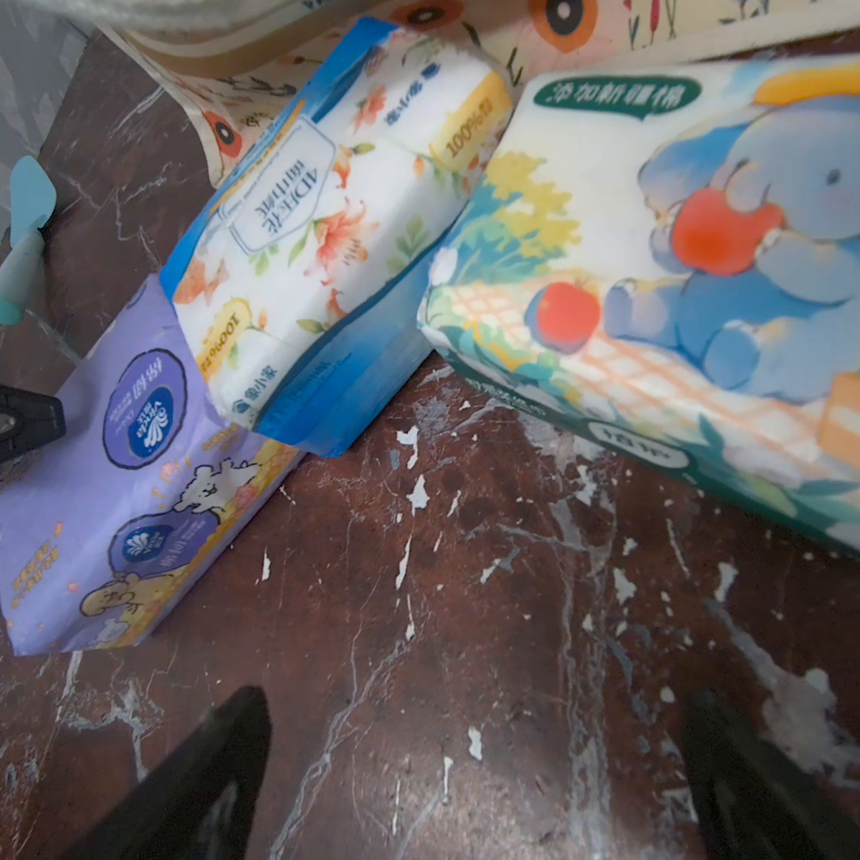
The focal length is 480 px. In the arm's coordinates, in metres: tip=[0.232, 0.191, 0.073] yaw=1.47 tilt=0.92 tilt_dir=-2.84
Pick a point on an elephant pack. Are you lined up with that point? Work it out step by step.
Elephant pack: pixel (804, 298)
Where the gripper would land if lowered vertically: (570, 679)
Gap right in the picture: about 0.069 m
Gap up in the picture: about 0.069 m
Picture right, in the arm's axes = (cos(yaw), sin(yaw)) = (cos(1.47), sin(1.47)) = (0.101, 0.995)
Picture up, in the arm's axes = (-sin(yaw), cos(yaw)) = (-0.995, 0.101)
Move = gap right * picture right + gap up * picture up = 0.069 * (0.101, 0.995) + 0.069 * (-0.995, 0.101) = (-0.062, 0.076) m
New position = tip + move = (0.232, 0.191) + (-0.062, 0.076) = (0.170, 0.267) m
Length of the move = sqrt((-0.062)^2 + 0.076^2) = 0.098 m
Lined up (within 0.02 m)? 0.098 >= 0.02, so no
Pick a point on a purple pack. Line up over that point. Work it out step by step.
Purple pack: pixel (118, 506)
Where the gripper would land if lowered vertically: (570, 679)
Gap right in the picture: about -0.153 m
Gap up in the picture: about 0.053 m
Picture right, in the arm's axes = (cos(yaw), sin(yaw)) = (cos(1.47), sin(1.47)) = (0.101, 0.995)
Picture up, in the arm's axes = (-sin(yaw), cos(yaw)) = (-0.995, 0.101)
Move = gap right * picture right + gap up * picture up = -0.153 * (0.101, 0.995) + 0.053 * (-0.995, 0.101) = (-0.068, -0.147) m
New position = tip + move = (0.232, 0.191) + (-0.068, -0.147) = (0.164, 0.044) m
Length of the move = sqrt((-0.068)^2 + (-0.147)^2) = 0.162 m
Lined up before moving (within 0.02 m)? 0.162 >= 0.02, so no
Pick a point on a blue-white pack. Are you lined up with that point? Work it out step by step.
Blue-white pack: pixel (335, 246)
Where the gripper would land if lowered vertically: (570, 679)
Gap right in the picture: about -0.044 m
Gap up in the picture: about 0.116 m
Picture right, in the arm's axes = (cos(yaw), sin(yaw)) = (cos(1.47), sin(1.47)) = (0.101, 0.995)
Picture up, in the arm's axes = (-sin(yaw), cos(yaw)) = (-0.995, 0.101)
Move = gap right * picture right + gap up * picture up = -0.044 * (0.101, 0.995) + 0.116 * (-0.995, 0.101) = (-0.120, -0.032) m
New position = tip + move = (0.232, 0.191) + (-0.120, -0.032) = (0.112, 0.159) m
Length of the move = sqrt((-0.120)^2 + (-0.032)^2) = 0.124 m
Lined up (within 0.02 m)? 0.124 >= 0.02, so no
